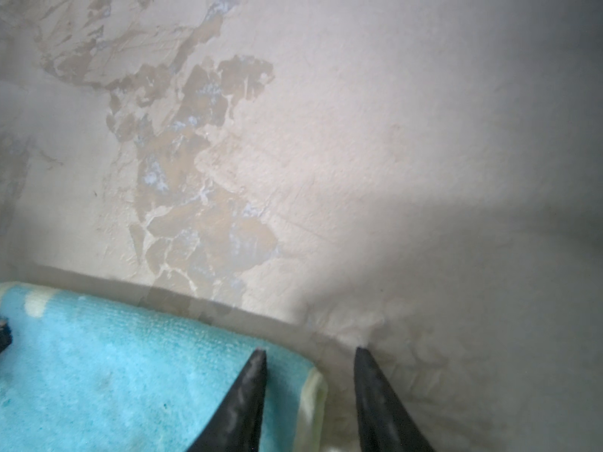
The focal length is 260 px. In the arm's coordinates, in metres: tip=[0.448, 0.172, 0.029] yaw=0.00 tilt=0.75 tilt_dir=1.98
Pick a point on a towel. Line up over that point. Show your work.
Towel: at (109, 375)
Where the gripper would land: (310, 365)
Gap right in the picture ≈ -0.109 m
Gap up in the picture ≈ -0.014 m
Picture right, in the arm's axes = (cos(yaw), sin(yaw)) = (cos(0.00), sin(0.00)) = (1.000, 0.000)
Picture up, in the arm's axes = (-sin(yaw), cos(yaw)) = (0.000, 1.000)
Move = gap right · picture right + gap up · picture up = -0.109 · (1.000, 0.000) + (-0.014) · (0.000, 1.000) = (-0.109, -0.014) m
Goal = tip + move = (0.448, 0.172) + (-0.109, -0.014) = (0.339, 0.158) m
Distance to move = √((-0.109)² + (-0.014)²) = 0.110 m
Lined up to begin with (within 0.02 m)? 0.110 ≥ 0.02, so no
